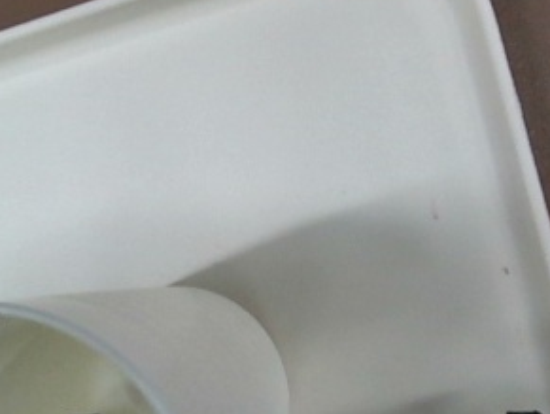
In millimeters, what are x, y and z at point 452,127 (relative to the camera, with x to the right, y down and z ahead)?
(44, -20, 178)

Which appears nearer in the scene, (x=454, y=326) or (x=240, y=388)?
(x=240, y=388)

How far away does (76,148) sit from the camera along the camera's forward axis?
0.681 feet

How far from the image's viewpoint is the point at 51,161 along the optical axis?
210 mm

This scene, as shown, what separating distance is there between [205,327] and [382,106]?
0.227 feet

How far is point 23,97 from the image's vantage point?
0.211 meters

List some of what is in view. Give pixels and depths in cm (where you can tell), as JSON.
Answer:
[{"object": "tray", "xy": [312, 86], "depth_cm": 18.8}, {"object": "cup", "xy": [67, 409]}]

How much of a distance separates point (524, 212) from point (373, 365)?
0.055 metres

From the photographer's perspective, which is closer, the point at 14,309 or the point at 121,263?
the point at 14,309

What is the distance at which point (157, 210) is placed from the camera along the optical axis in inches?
7.95

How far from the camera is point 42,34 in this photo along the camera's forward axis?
0.664ft

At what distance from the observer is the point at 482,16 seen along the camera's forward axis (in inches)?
6.59

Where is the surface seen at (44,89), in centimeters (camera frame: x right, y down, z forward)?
(-6.4, -3.3, 20.9)

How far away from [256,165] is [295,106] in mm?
19

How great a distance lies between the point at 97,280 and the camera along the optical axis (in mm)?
208

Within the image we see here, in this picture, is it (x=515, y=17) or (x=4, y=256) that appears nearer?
(x=515, y=17)

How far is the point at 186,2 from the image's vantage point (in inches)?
7.63
